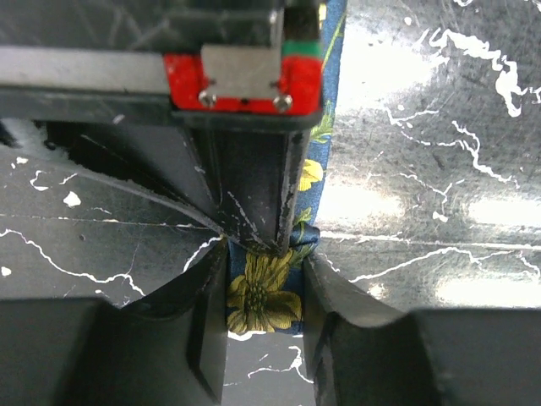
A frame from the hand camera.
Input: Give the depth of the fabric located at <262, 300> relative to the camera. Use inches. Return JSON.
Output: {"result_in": 4.9}
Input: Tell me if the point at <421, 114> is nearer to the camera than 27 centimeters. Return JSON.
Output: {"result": true}
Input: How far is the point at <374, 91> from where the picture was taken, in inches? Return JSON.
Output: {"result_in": 5.2}
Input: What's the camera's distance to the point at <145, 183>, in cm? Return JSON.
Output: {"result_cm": 9.2}
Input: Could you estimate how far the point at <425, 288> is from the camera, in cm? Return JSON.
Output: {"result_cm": 17.3}
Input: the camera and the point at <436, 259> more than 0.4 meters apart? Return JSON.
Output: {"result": false}
